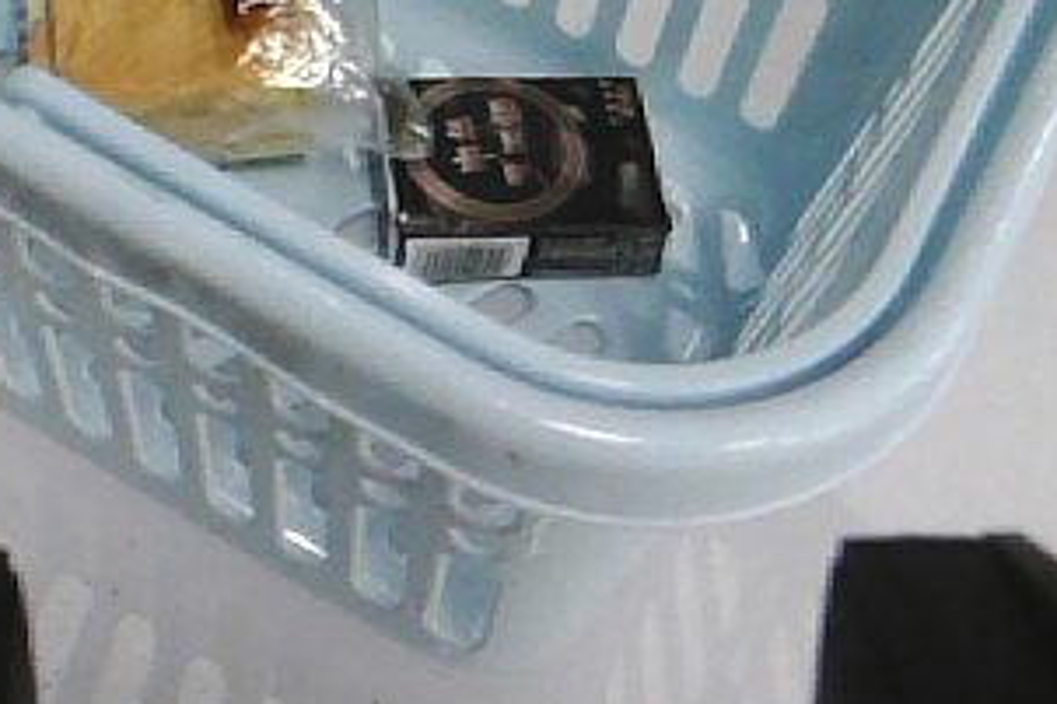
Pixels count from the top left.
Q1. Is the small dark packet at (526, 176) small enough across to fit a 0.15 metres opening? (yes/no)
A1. yes

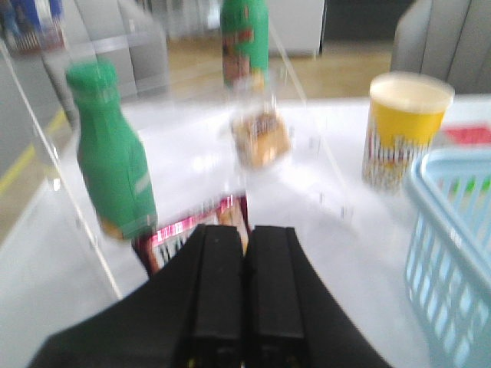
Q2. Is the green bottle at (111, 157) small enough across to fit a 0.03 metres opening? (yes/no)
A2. no

